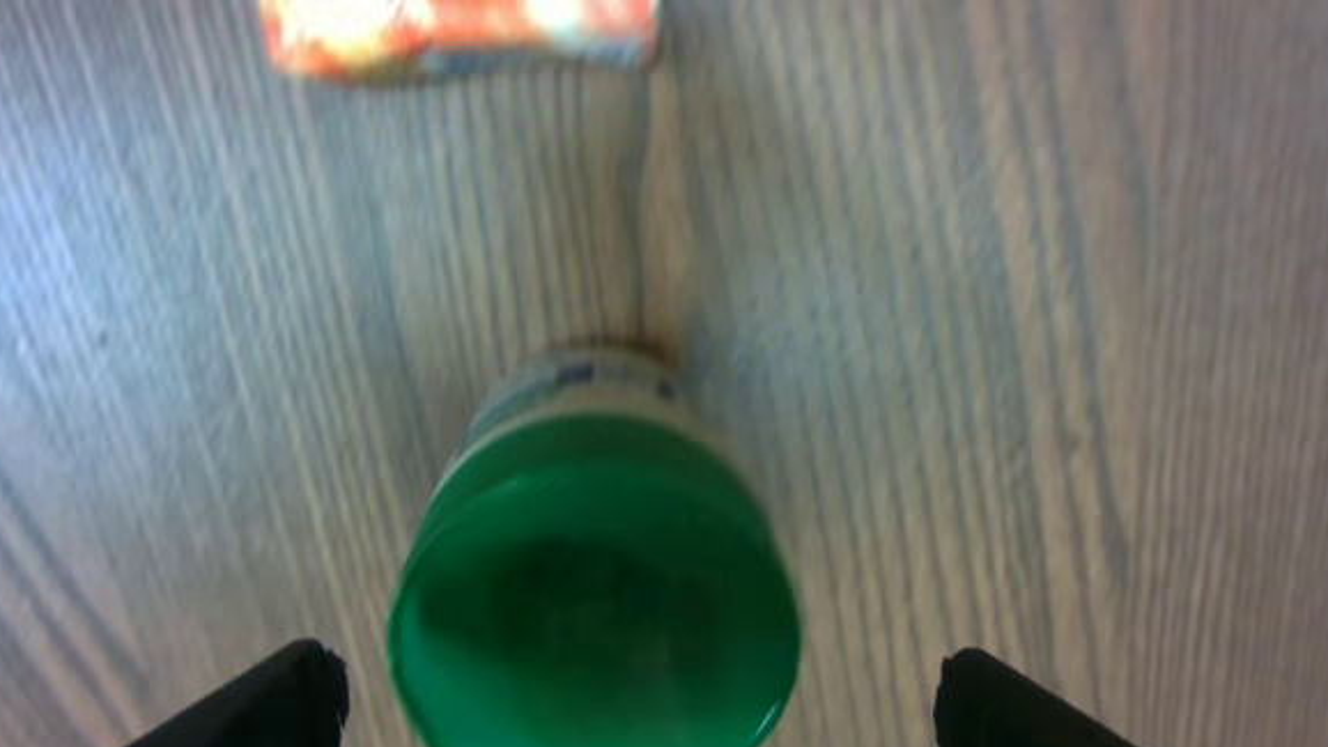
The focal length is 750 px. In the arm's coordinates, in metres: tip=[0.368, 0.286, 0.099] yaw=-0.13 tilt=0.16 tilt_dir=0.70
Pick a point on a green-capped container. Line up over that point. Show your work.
Green-capped container: pixel (596, 635)
Spot straight below the gripper: (643, 601)
Error right in the picture ≈ -0.007 m
Error up in the picture ≈ -0.006 m
Picture right, in the arm's axes = (cos(yaw), sin(yaw)) = (cos(-0.13), sin(-0.13)) = (0.992, -0.130)
Picture up, in the arm's axes = (-sin(yaw), cos(yaw)) = (0.130, 0.992)
Move = error right × picture right + error up × picture up = -0.007 × (0.992, -0.130) + (-0.006) × (0.130, 0.992) = (-0.008, -0.005) m
Target = tip + move = (0.368, 0.286) + (-0.008, -0.005) = (0.360, 0.281) m
Distance to move = √((-0.008)² + (-0.005)²) = 0.009 m
Lined up already (within 0.02 m)? 0.009 < 0.02, so yes
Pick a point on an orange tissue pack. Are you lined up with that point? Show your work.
Orange tissue pack: pixel (334, 37)
Spot straight below the gripper: (643, 601)
Error right in the picture ≈ -0.054 m
Error up in the picture ≈ 0.086 m
Picture right, in the arm's axes = (cos(yaw), sin(yaw)) = (cos(-0.13), sin(-0.13)) = (0.992, -0.130)
Picture up, in the arm's axes = (-sin(yaw), cos(yaw)) = (0.130, 0.992)
Move = error right × picture right + error up × picture up = -0.054 × (0.992, -0.130) + 0.086 × (0.130, 0.992) = (-0.042, 0.092) m
Target = tip + move = (0.368, 0.286) + (-0.042, 0.092) = (0.326, 0.378) m
Distance to move = √((-0.042)² + 0.092²) = 0.101 m
Lined up (within 0.02 m)? 0.101 ≥ 0.02, so no
